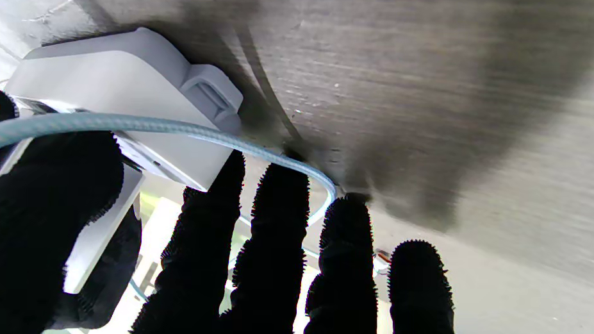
Measured from the camera, the farther of the spot at pixel (x=297, y=133) and the spot at pixel (x=116, y=5) is the spot at pixel (x=297, y=133).
The depth of the spot at pixel (x=268, y=79) is 9 cm.
The vector from the spot at pixel (x=116, y=5) to the spot at pixel (x=297, y=133) has a length of 6 cm.
The distance between the camera and the spot at pixel (x=472, y=125) comes out to 7 cm.
Depth comparison of the spot at pixel (x=65, y=47) and the spot at pixel (x=313, y=76): the farther is the spot at pixel (x=65, y=47).
The spot at pixel (x=591, y=243) appears at a camera distance of 10 cm.
The 3D distance between the spot at pixel (x=65, y=47) and the spot at pixel (x=268, y=79) comes to 7 cm.
